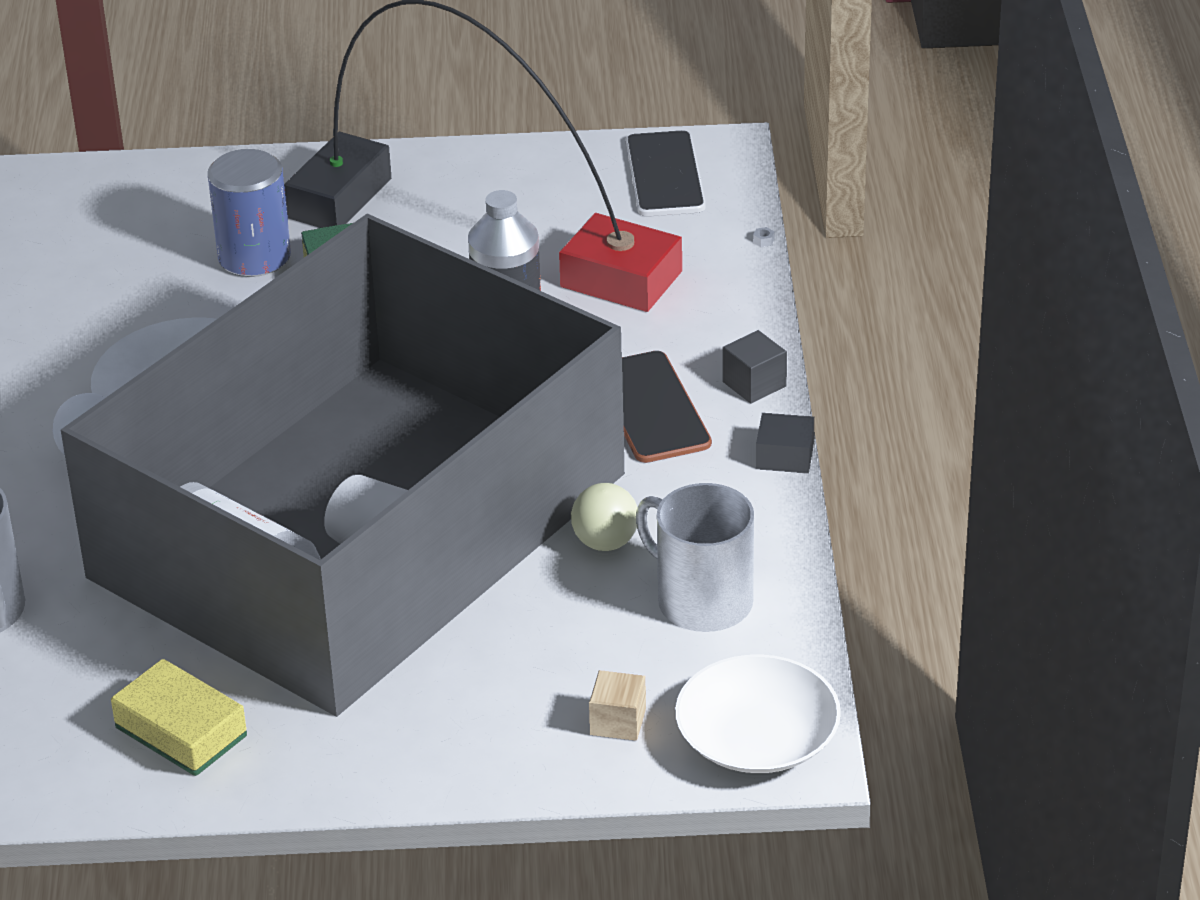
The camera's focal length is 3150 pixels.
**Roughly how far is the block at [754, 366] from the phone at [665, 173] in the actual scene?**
0.39 meters

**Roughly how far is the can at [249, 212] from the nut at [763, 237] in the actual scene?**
0.52 meters

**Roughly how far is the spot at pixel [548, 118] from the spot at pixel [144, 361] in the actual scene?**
2.05 meters

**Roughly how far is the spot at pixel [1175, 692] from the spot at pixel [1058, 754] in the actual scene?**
0.62 meters

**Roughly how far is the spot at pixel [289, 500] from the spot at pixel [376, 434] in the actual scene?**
0.12 meters

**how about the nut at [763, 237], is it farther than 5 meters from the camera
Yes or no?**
no

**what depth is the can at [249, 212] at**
3.11 meters

